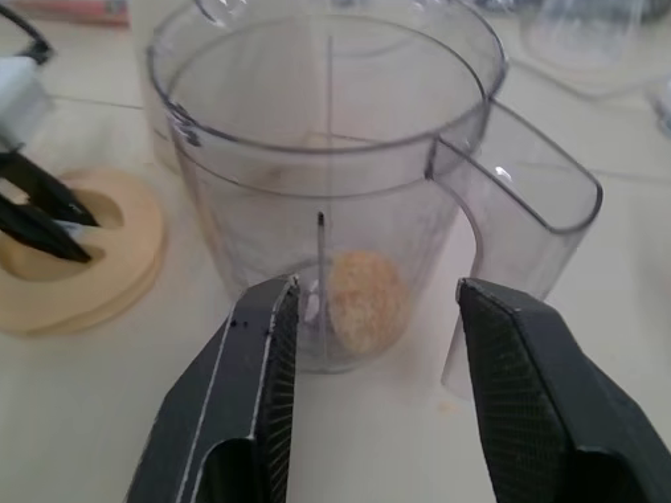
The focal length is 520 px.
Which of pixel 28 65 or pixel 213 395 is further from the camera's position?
pixel 28 65

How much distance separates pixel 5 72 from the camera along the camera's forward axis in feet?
0.735

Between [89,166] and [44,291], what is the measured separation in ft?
0.465

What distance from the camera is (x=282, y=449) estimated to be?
0.226 feet

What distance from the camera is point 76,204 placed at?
32.3 centimetres

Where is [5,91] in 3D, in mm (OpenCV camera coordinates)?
(-143, -69, 220)

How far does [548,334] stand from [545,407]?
0.041ft

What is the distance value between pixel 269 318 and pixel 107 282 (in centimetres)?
25.8

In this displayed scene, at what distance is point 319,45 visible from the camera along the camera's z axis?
241 mm

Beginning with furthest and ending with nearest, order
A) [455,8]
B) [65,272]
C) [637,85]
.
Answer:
1. [637,85]
2. [65,272]
3. [455,8]

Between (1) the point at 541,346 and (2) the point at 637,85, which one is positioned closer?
(1) the point at 541,346

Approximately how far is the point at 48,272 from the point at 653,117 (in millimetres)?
495

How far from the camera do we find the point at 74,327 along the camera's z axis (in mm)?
298

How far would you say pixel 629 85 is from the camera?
49.1 cm

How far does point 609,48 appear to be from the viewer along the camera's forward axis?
0.529 metres

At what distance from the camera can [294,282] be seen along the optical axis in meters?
0.094

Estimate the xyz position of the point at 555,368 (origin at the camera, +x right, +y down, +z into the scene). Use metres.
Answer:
(0.027, 0.015, 0.065)

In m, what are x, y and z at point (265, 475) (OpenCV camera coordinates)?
(-0.008, 0.026, 0.060)

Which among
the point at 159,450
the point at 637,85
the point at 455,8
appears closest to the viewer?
the point at 159,450

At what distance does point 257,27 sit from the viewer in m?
0.224

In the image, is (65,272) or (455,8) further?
(65,272)

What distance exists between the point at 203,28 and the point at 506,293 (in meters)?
0.169
